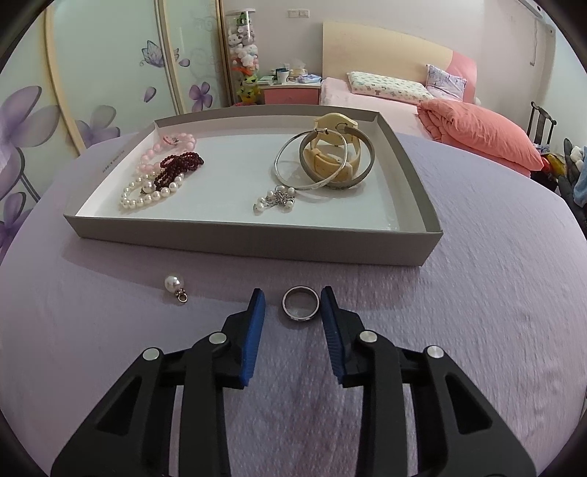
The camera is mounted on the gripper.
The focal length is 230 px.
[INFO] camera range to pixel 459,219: 7in
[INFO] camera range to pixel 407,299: 5in
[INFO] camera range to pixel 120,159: 8in
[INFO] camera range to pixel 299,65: 61in
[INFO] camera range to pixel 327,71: 60in
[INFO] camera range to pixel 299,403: 4in
